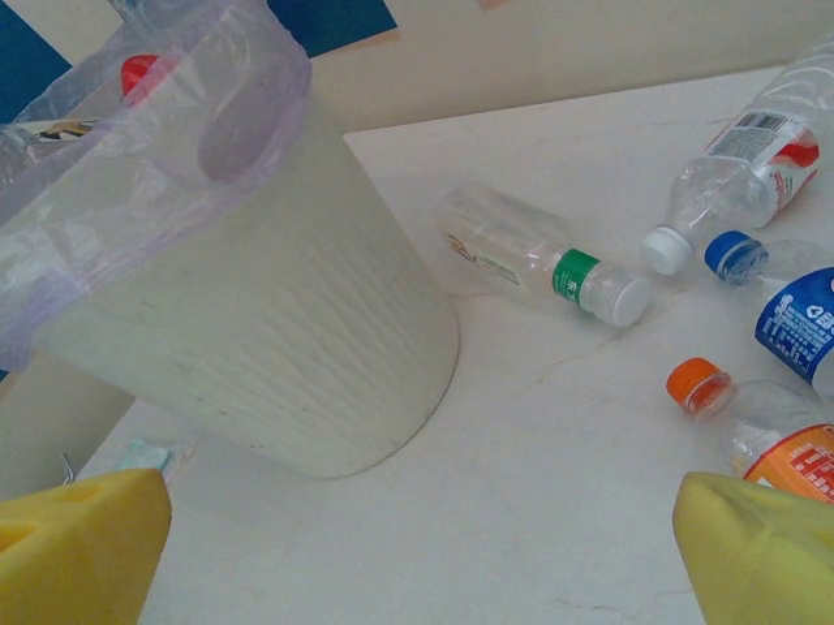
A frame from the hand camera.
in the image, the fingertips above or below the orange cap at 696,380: below
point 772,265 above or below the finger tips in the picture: above
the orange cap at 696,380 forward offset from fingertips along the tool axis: 17 cm
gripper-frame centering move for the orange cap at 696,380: right by 16 cm and down by 9 cm
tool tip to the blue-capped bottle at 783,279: 29 cm
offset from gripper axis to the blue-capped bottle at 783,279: right by 21 cm and down by 4 cm
